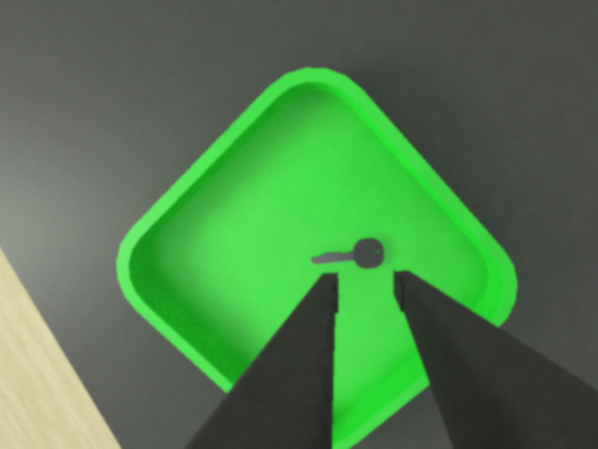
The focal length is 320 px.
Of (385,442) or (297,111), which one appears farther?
(385,442)

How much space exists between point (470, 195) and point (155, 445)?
1.039ft

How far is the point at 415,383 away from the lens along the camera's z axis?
0.21 m

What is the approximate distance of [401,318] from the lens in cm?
23.0

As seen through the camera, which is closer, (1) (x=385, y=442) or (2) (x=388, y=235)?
(2) (x=388, y=235)

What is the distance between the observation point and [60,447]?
128.7 centimetres

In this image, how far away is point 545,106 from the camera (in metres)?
0.20

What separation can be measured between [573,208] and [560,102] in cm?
7.4

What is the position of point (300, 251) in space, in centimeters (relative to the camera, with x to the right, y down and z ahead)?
(0.3, 1.9, 23.2)

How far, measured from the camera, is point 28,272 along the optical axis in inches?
10.38

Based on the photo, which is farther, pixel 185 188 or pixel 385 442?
pixel 385 442

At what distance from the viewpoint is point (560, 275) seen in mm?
213

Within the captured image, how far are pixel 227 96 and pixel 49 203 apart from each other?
0.15 m

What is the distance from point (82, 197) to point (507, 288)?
300 mm

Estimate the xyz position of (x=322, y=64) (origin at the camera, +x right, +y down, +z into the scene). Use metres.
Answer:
(0.017, -0.106, 0.212)

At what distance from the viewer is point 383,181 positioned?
216 mm

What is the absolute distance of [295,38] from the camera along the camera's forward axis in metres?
0.21
